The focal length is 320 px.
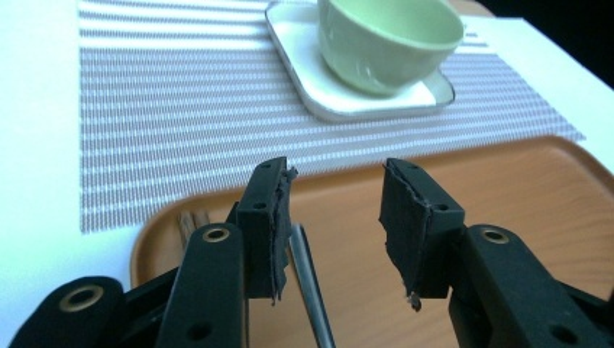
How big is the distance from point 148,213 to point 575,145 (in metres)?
0.363

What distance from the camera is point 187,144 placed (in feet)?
0.650

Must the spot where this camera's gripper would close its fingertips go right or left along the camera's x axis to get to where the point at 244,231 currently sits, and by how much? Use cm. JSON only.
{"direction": "left", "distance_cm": 2.4}

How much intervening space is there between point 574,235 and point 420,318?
0.160 m

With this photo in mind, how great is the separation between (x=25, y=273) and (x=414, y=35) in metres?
0.319

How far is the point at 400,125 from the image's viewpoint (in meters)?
0.262

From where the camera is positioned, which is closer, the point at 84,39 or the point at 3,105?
the point at 3,105

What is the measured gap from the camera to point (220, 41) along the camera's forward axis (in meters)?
0.270

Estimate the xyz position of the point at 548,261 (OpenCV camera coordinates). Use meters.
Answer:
(0.164, 0.059, 0.212)

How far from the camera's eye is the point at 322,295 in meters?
0.160

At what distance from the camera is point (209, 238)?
0.070 metres

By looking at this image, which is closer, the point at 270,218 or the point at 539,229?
the point at 270,218

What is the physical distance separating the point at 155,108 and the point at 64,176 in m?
0.068

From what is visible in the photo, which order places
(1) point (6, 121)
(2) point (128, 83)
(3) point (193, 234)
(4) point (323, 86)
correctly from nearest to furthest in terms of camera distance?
(3) point (193, 234) → (1) point (6, 121) → (2) point (128, 83) → (4) point (323, 86)

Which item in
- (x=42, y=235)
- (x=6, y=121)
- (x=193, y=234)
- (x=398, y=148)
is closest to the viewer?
(x=193, y=234)

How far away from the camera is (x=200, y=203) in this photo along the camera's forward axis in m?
0.165

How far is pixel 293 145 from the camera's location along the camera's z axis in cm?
22.0

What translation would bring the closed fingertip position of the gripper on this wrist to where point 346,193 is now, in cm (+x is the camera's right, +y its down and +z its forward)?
(1.6, 0.5, 8.8)

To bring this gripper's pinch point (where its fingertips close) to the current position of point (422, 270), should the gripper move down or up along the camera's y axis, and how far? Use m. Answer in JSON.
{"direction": "down", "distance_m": 0.017}

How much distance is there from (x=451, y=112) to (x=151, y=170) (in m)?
0.259

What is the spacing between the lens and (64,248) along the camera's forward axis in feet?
0.479

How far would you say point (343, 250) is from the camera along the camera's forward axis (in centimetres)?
17.8

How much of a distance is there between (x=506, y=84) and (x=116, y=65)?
15.42 inches

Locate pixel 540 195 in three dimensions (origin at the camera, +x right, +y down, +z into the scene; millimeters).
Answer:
(190, 17, 253)

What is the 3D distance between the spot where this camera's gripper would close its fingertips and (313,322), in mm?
74

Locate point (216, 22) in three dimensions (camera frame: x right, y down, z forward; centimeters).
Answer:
(-8.3, -13.9, 28.5)

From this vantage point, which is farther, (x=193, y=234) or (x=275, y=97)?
(x=275, y=97)
